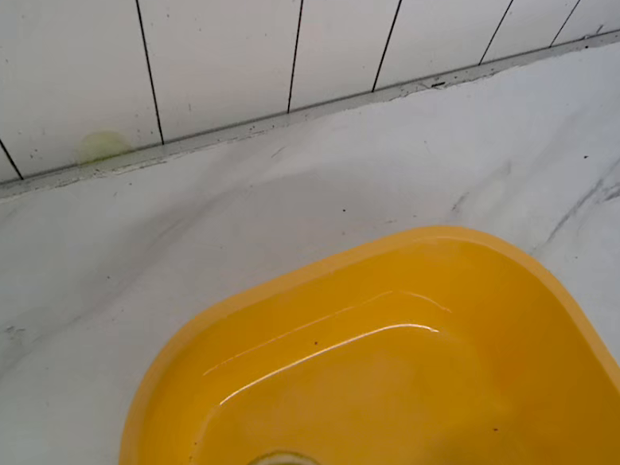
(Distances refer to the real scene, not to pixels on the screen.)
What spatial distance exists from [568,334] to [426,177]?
0.365 feet

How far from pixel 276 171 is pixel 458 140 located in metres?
0.102

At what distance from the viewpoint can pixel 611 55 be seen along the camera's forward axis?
344mm

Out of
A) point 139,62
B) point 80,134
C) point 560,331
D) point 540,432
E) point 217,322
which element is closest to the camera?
point 217,322

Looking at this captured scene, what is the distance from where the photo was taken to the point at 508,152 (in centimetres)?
30.2

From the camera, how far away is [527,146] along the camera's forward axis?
30.6 centimetres

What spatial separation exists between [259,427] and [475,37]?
0.247 m

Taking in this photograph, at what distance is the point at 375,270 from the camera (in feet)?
0.683

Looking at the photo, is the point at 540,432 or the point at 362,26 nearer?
the point at 540,432

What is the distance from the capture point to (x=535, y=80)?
327 millimetres

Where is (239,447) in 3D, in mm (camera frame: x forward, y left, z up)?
(215, 28, -80)

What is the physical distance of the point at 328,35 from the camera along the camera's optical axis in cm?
28.0

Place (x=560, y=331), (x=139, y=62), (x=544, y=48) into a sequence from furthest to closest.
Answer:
(x=544, y=48)
(x=139, y=62)
(x=560, y=331)

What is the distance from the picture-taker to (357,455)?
22.3 cm

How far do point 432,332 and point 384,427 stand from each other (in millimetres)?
46

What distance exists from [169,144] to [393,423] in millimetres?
171

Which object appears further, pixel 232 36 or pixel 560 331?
pixel 232 36

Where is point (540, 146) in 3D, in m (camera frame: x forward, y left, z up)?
(0.306, -0.127, 0.045)

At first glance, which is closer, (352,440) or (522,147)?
(352,440)

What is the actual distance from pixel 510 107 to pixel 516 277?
14.2 centimetres

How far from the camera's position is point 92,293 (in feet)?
0.775

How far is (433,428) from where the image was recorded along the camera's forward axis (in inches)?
9.13

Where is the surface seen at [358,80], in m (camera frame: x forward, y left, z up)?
(0.319, -0.028, 0.085)
